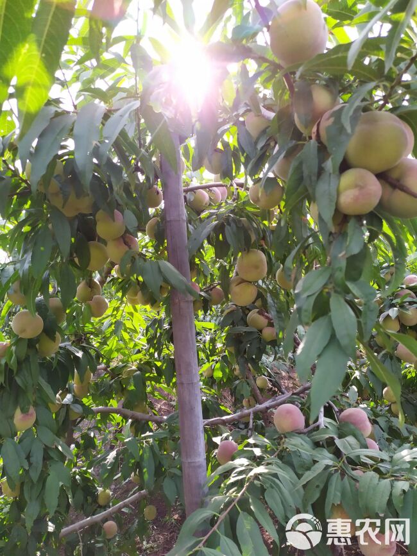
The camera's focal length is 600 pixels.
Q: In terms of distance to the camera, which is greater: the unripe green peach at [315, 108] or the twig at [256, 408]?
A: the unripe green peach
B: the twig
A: B
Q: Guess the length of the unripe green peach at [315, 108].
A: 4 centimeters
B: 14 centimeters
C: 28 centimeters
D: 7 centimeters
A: D
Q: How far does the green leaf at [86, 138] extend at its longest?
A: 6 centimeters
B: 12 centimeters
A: B
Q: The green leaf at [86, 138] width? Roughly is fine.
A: 4 centimeters.
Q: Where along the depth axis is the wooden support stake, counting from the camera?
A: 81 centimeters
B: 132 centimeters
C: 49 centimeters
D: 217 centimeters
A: B
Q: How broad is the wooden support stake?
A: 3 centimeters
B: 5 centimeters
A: B
